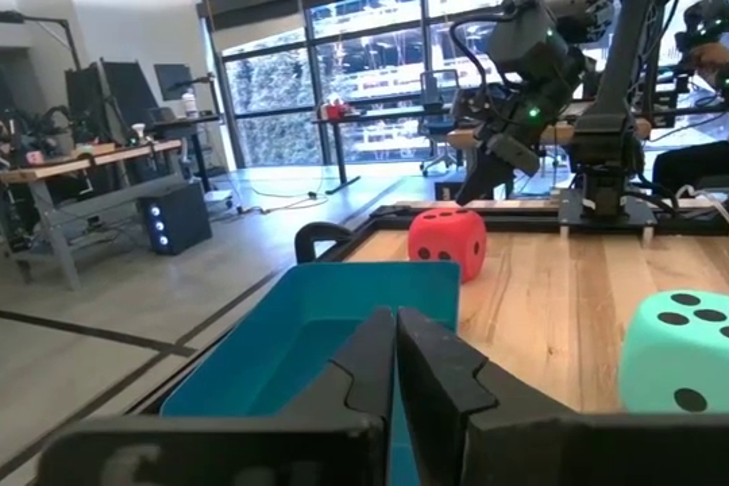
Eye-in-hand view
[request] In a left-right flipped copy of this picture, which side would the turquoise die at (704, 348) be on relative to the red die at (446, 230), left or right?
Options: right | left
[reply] left
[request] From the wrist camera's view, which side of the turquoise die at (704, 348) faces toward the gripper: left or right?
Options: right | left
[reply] left
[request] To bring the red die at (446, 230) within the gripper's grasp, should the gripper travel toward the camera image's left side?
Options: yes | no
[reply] no
